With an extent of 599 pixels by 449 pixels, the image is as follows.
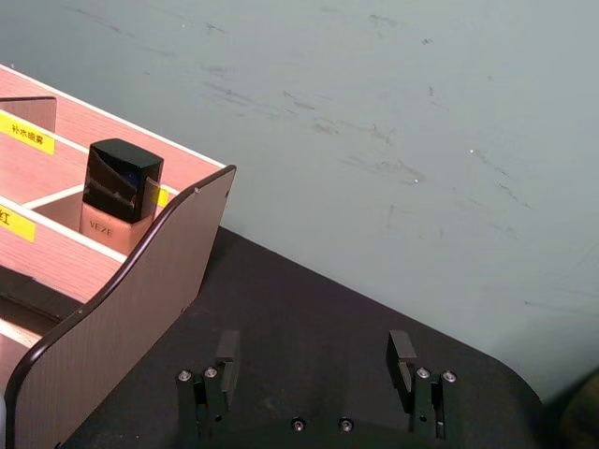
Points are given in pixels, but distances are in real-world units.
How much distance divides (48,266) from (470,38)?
1.304ft

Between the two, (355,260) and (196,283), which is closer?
(196,283)

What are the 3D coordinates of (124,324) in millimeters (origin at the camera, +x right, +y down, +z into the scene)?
(-103, 59, 217)

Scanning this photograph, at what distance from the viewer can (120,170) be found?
219 mm

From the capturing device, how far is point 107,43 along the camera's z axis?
1.483 feet

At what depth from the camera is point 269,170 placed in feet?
1.494

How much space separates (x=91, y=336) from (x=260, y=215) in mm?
310

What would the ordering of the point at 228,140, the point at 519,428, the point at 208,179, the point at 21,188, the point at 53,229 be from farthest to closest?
the point at 228,140 → the point at 519,428 → the point at 21,188 → the point at 208,179 → the point at 53,229

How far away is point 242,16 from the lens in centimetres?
39.9

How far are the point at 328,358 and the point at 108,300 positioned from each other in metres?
0.218

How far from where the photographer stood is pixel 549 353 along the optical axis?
44.7 cm

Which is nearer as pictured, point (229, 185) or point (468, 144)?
point (229, 185)

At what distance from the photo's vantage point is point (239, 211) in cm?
48.8

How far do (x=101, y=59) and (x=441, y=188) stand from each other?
0.444 meters

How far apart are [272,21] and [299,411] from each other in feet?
1.243

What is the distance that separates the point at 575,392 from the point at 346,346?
325mm

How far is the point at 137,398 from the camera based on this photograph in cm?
24.8

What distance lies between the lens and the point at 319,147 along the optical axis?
428mm

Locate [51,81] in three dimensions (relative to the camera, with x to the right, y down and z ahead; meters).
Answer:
(-0.333, -0.193, 0.493)

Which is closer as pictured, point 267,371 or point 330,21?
point 267,371

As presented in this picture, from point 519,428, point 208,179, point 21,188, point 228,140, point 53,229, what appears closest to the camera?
point 53,229

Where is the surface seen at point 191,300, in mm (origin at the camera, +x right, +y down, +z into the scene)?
(-98, 70, 339)

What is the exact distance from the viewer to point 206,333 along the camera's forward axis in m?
0.317
